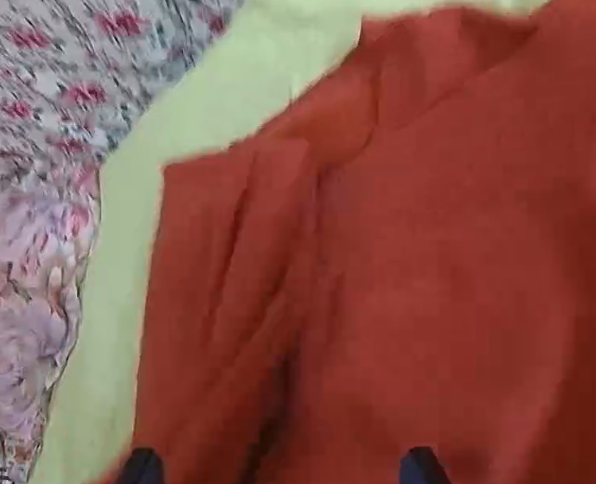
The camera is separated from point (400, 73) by 20.0 cm.
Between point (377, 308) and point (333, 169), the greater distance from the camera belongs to point (333, 169).
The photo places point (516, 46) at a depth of 15.8 cm.
